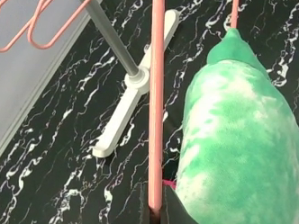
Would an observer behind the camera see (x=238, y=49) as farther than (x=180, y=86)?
No

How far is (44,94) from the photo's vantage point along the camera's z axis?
2.866ft

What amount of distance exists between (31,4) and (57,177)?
0.45 m

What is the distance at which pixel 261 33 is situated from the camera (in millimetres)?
719

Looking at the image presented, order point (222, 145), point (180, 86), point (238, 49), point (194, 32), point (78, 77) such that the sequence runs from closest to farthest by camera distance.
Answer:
point (222, 145) → point (238, 49) → point (180, 86) → point (194, 32) → point (78, 77)

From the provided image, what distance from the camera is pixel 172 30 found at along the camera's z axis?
31.63 inches

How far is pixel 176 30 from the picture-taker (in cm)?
81.3

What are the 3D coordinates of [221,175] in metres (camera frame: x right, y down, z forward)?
(0.039, 0.034, 0.188)

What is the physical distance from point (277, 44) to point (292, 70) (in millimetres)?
70

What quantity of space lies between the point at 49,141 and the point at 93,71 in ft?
0.63

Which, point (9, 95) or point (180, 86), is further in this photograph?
point (9, 95)

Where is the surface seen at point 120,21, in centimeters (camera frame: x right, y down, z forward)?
(-7.2, -22.4, 90.2)

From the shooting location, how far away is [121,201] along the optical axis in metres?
0.65

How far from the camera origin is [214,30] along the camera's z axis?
77.1 centimetres

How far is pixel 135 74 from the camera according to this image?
730 mm

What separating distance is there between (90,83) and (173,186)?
353 mm

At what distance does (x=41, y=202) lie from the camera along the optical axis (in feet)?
2.33
